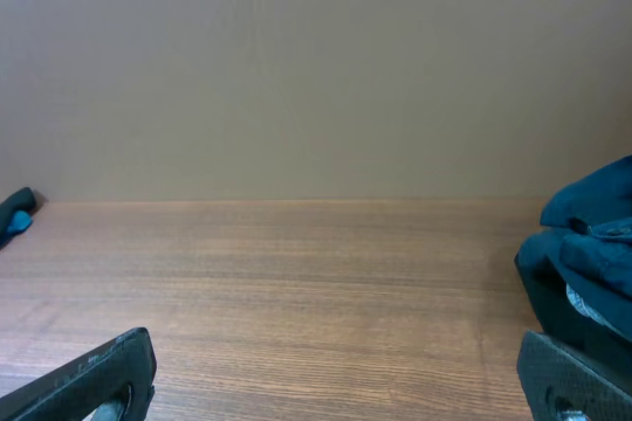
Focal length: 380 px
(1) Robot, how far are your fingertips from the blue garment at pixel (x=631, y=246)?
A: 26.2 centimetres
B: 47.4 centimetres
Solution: A
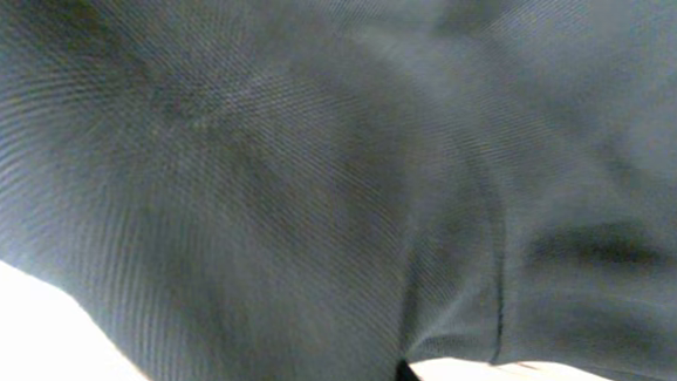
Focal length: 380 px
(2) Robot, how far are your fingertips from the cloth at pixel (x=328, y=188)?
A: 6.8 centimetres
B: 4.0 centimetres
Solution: B
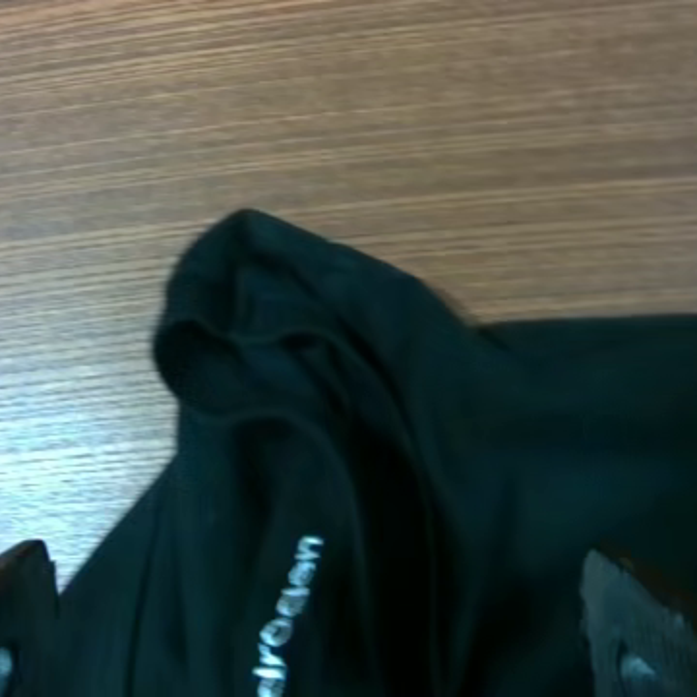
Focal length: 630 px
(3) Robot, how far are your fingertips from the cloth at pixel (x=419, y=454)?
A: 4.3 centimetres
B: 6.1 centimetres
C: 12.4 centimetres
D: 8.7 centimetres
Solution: D
